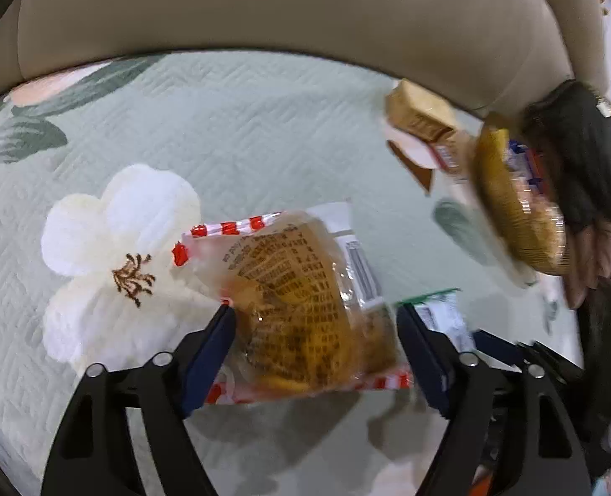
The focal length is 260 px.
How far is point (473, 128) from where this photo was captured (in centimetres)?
35.9

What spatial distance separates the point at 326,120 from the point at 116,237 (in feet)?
0.608

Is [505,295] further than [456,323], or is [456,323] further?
[505,295]

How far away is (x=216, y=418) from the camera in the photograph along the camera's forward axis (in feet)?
0.361

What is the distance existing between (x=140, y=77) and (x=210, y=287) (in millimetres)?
179

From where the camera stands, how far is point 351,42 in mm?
204

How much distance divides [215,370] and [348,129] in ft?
0.699

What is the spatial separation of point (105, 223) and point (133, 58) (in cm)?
15.6

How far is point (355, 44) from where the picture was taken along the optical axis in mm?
207

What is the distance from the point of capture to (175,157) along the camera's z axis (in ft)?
0.473

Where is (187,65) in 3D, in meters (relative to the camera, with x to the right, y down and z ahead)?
(-0.101, -0.153, 0.161)

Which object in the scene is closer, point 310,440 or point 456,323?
point 310,440

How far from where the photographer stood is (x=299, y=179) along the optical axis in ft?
0.582

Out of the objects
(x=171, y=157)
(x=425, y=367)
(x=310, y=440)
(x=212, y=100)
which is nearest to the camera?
(x=425, y=367)

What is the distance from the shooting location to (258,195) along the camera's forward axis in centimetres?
16.1

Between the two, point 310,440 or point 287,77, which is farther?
point 287,77

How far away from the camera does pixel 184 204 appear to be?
5.47 inches

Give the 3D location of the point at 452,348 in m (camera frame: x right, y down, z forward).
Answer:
(0.051, 0.035, 0.074)

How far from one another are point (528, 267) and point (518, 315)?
0.363ft

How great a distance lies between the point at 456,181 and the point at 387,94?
135 millimetres

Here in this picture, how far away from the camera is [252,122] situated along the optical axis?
17.5 centimetres

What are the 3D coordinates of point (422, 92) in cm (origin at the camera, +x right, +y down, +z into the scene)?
(13.1, -17.5, 23.0)

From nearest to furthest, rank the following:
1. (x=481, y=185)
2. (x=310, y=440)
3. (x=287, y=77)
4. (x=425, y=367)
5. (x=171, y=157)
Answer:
(x=425, y=367)
(x=310, y=440)
(x=171, y=157)
(x=287, y=77)
(x=481, y=185)
